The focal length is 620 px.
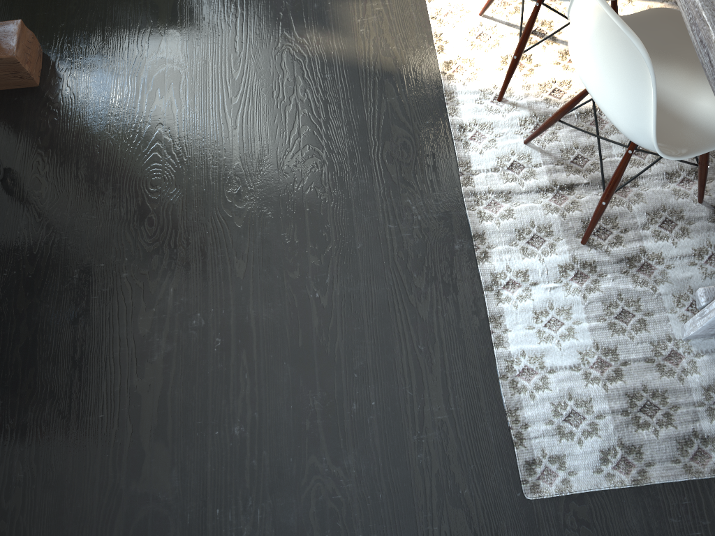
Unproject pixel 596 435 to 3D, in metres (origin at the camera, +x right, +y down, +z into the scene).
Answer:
(0.62, 0.44, 1.62)

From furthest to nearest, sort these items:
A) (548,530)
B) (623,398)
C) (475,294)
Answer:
(475,294)
(623,398)
(548,530)

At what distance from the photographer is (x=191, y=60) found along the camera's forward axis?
7.35 ft

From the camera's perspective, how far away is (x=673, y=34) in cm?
162

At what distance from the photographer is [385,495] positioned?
1.60 meters

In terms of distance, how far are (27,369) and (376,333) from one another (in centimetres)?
102

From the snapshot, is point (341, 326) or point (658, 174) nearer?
point (341, 326)

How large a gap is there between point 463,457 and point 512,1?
162cm

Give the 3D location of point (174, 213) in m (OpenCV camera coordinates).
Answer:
(-0.59, -0.18, 1.99)

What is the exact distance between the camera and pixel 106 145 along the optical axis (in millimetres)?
2111

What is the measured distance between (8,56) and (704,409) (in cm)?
242

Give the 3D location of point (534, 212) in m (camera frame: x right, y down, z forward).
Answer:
(0.54, -0.17, 1.89)

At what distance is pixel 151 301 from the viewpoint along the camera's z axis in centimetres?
187

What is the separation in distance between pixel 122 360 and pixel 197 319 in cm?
24

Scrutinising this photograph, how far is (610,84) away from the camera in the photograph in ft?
4.50

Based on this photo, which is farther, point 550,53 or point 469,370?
point 550,53

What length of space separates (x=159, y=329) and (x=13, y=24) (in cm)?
125

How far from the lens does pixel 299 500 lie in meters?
1.61

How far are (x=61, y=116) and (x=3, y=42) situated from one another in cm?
30

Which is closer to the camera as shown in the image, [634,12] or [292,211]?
[292,211]

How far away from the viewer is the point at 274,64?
2.21 m

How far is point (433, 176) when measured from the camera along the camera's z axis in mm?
1982

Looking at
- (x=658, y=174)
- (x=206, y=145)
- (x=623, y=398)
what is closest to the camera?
(x=623, y=398)
